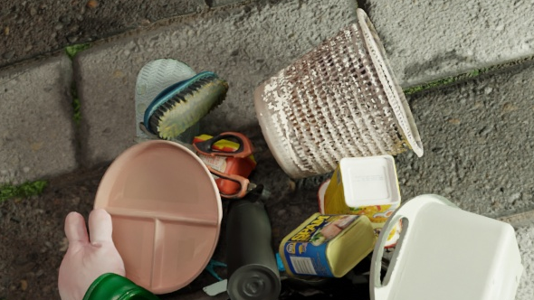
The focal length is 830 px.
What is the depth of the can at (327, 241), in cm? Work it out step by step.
Edge pixels: (279, 243), (373, 248)
True size across the view ≈ 12.3 cm
Apparent size = sqrt((373 - 279)^2 + (248 - 243)^2) = 94 px
Distance from the camera = focal length * true size / apparent size = 830 * 12.3 / 94 = 108.6 cm
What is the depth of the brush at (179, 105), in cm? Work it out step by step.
Edge pixels: (147, 132), (218, 76)
True size across the view ≈ 13.6 cm
Apparent size = sqrt((218 - 147)^2 + (132 - 76)^2) = 90 px
Distance from the camera = focal length * true size / apparent size = 830 * 13.6 / 90 = 125.4 cm
